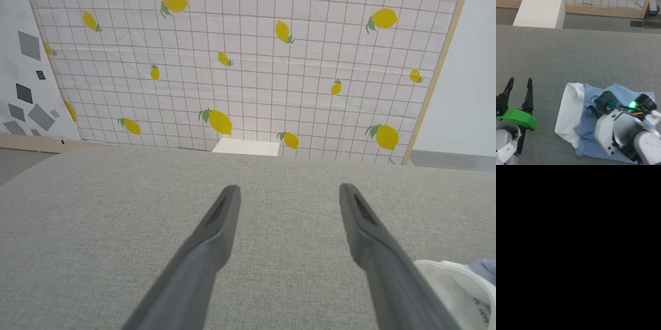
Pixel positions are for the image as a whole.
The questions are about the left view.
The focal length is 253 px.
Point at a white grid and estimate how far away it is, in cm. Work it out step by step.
Position in the image: (260, 67)
Endpoints: (57, 81), (431, 81)
Size in the image = 431 - 57 = 374 px
Actual size ≈ 116.2 cm
Depth = focal length · actual size / size in the image = 253 · 116.2 / 374 = 78.6 cm
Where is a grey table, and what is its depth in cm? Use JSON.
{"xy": [81, 229], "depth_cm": 24.2}
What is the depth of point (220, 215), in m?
0.092
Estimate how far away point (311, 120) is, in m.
0.809
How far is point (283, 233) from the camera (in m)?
0.245
